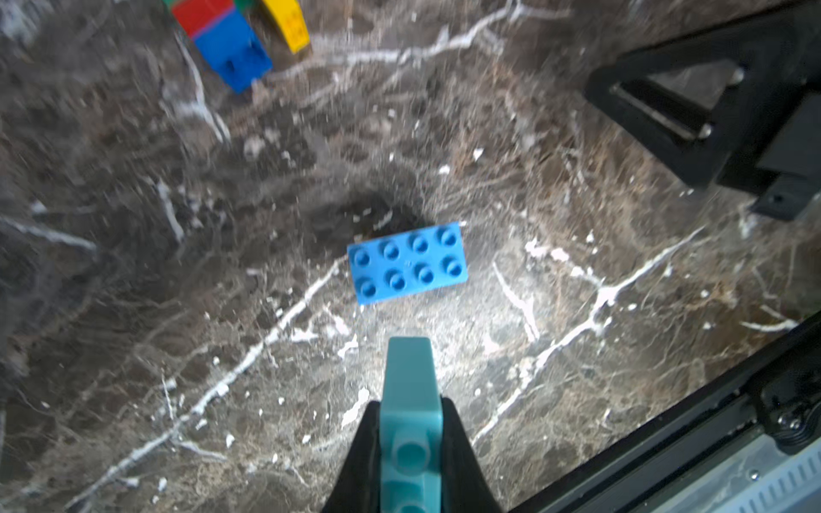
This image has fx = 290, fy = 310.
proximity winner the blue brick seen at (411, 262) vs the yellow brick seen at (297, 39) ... blue brick
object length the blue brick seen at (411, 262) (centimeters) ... 6
